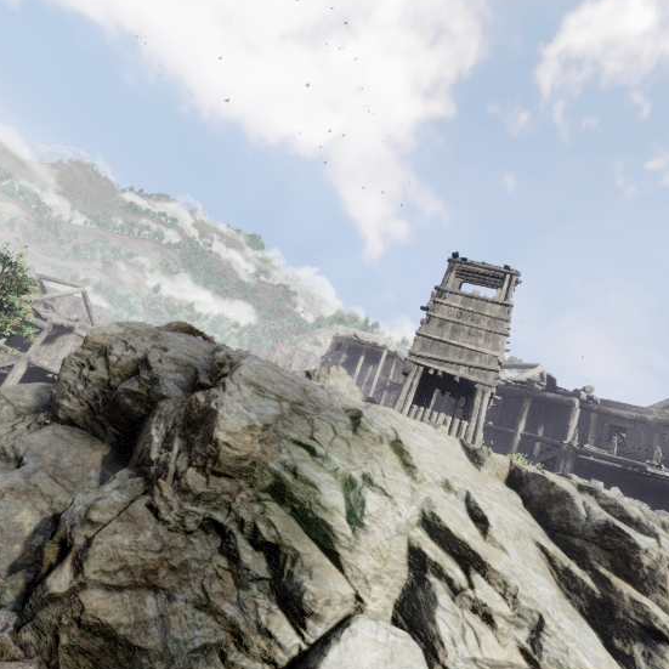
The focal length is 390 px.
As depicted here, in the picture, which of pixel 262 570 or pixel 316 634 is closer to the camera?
pixel 316 634

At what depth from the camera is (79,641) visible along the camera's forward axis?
5748 millimetres

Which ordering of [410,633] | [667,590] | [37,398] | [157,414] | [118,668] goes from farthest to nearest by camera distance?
1. [37,398]
2. [157,414]
3. [667,590]
4. [410,633]
5. [118,668]

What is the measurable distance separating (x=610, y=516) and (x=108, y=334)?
1508 cm

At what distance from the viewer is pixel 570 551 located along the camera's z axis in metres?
8.13

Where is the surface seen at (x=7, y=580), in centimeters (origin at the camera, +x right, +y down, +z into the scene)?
(-536, 406, 669)

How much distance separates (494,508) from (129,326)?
13.0 m

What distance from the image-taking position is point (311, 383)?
425 inches

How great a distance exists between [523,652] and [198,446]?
6.63m

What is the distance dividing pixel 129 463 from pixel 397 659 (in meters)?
7.58

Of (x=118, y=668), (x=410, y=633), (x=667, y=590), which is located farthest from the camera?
(x=667, y=590)

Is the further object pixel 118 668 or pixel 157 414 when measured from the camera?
pixel 157 414

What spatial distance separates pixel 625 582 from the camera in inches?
294

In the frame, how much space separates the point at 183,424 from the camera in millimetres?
8669

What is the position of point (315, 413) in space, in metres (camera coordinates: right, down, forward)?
(-0.44, 1.87, 9.25)

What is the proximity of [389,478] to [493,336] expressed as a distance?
10.7 meters

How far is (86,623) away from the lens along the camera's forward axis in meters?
5.82

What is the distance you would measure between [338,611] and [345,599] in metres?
0.21

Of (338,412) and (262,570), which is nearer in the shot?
(262,570)

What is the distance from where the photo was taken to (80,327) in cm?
2843

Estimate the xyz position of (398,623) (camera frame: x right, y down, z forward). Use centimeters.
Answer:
(112, 499, 691)

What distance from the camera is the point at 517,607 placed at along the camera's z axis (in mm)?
6685

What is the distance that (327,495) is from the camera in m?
7.40
